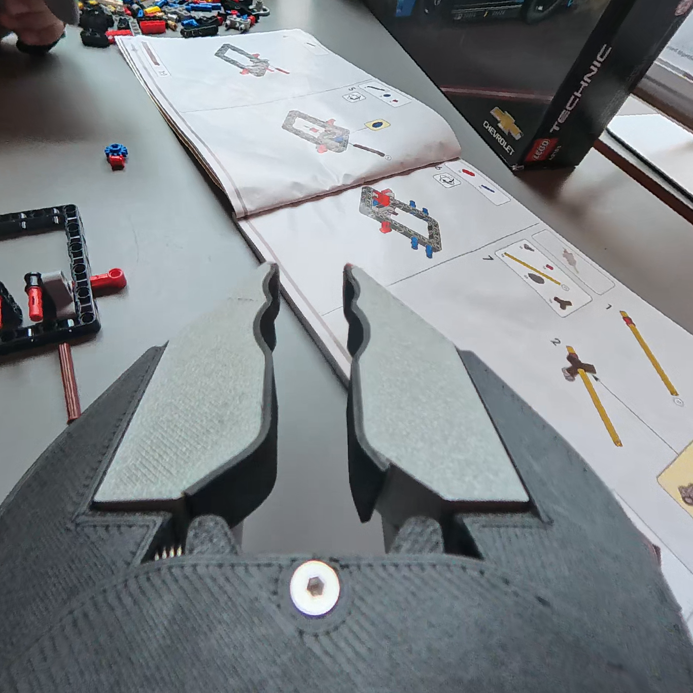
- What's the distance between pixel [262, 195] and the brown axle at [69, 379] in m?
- 0.147 m
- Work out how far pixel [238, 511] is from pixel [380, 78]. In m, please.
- 0.426 m
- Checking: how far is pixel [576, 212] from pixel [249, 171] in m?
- 0.241 m
